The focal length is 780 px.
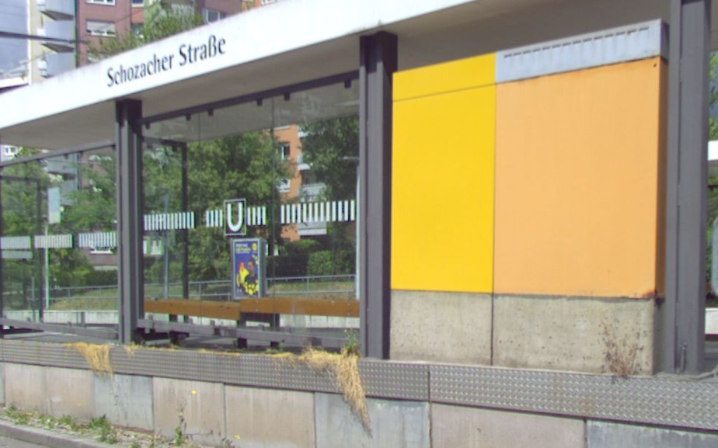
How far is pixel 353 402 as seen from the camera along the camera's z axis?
579 centimetres

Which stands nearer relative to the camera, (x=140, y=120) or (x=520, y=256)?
(x=520, y=256)

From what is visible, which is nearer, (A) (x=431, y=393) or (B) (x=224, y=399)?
(A) (x=431, y=393)

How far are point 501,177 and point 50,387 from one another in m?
6.63

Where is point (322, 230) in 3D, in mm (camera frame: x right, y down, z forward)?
(-3070, 562, 65612)

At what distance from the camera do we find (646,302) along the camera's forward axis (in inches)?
172

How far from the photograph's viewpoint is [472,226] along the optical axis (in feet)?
17.1

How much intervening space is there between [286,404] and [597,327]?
9.36ft

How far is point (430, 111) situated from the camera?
217 inches

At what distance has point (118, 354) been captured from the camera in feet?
26.8

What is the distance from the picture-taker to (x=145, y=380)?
787 cm

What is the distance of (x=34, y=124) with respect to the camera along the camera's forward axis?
9.92 meters

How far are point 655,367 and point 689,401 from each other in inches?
10.9

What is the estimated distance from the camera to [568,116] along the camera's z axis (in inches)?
188

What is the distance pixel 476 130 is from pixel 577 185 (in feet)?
2.78

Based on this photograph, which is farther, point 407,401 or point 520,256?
point 407,401

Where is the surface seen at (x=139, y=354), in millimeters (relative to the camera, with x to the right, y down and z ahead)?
(-2231, 1301, 7918)

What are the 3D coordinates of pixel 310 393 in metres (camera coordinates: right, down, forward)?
(-0.39, 1.32, 6.16)

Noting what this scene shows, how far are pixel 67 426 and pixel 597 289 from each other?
646 cm

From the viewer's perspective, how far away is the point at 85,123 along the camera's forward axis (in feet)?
31.9

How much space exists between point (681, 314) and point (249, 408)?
3.75 meters

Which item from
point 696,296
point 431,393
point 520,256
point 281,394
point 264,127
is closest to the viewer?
point 696,296

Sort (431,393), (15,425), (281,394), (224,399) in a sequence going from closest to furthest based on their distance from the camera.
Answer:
(431,393) → (281,394) → (224,399) → (15,425)
